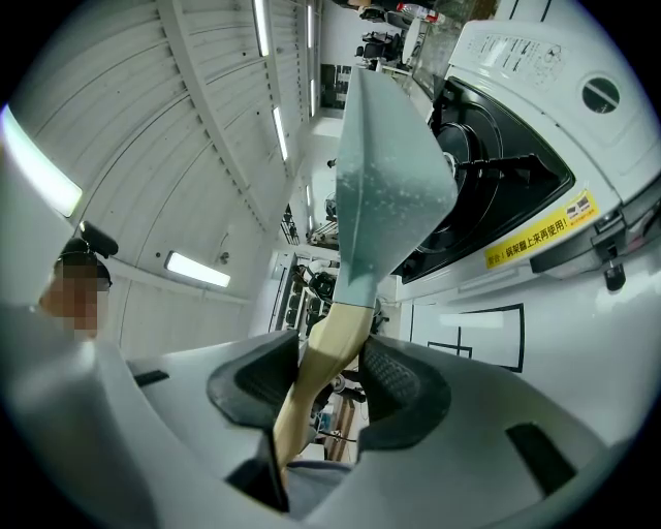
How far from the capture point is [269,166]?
133.67 inches

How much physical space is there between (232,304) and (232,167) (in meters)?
2.710

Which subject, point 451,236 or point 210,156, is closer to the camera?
point 451,236

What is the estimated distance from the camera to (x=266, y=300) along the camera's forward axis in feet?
14.602

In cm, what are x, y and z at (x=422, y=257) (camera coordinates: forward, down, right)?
(18.9, -0.3, 12.3)

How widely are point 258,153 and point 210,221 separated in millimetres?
1876

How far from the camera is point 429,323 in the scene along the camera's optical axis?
0.828 feet

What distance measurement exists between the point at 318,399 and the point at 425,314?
250mm

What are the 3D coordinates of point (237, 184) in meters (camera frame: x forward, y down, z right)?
(2.457, -1.387, -1.716)

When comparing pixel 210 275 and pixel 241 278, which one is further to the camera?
pixel 241 278

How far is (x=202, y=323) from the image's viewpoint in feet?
6.987

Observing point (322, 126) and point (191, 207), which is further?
point (322, 126)

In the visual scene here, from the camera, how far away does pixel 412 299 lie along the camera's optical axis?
0.197 meters

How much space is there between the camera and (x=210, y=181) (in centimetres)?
184.3

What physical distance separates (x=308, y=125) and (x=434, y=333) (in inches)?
261.76

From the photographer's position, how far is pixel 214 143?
1.609 meters

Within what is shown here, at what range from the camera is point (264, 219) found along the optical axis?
11.790ft
